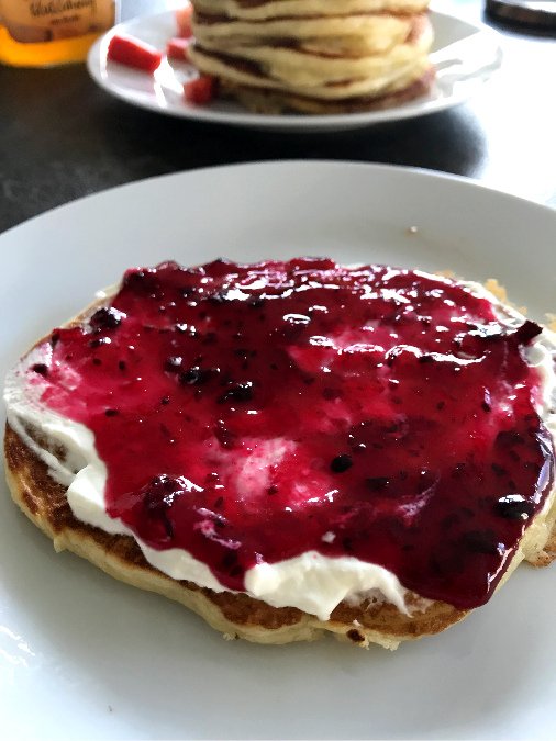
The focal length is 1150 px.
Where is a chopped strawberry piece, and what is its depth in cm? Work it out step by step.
Position in the image: (133, 53)
Edge pixels: (108, 45), (159, 62)
Span in pixels = sqrt((159 - 108)^2 + (62 - 45)^2) = 54 px
Real span ≈ 2.8 cm
Distance = focal length * real span / span in pixels = 1150 * 2.8 / 54 = 59.6 cm
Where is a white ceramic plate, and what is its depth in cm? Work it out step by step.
Position in the image: (167, 83)
Edge pixels: (98, 80), (497, 67)
Span in pixels = sqrt((497 - 98)^2 + (80 - 67)^2) = 399 px
Real span ≈ 20.2 cm
Distance = focal length * real span / span in pixels = 1150 * 20.2 / 399 = 58.2 cm
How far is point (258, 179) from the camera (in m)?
0.50
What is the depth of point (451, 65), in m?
0.60
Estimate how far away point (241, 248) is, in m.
0.48
